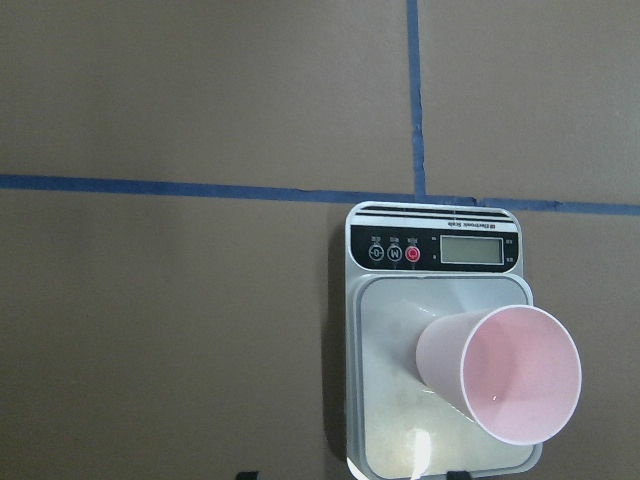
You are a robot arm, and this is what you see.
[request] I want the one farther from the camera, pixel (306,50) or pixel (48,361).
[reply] pixel (306,50)
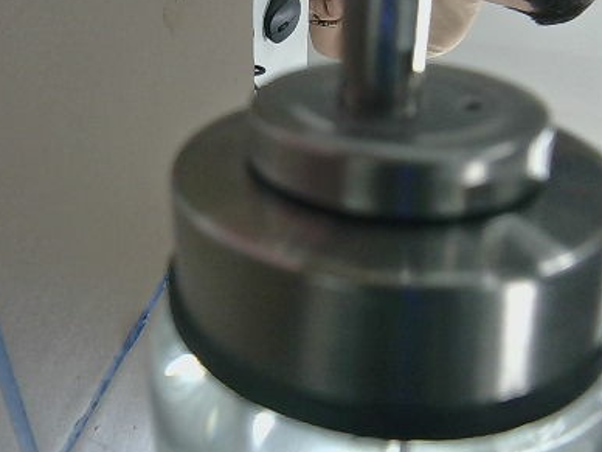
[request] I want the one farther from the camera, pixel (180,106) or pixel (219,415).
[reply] pixel (180,106)
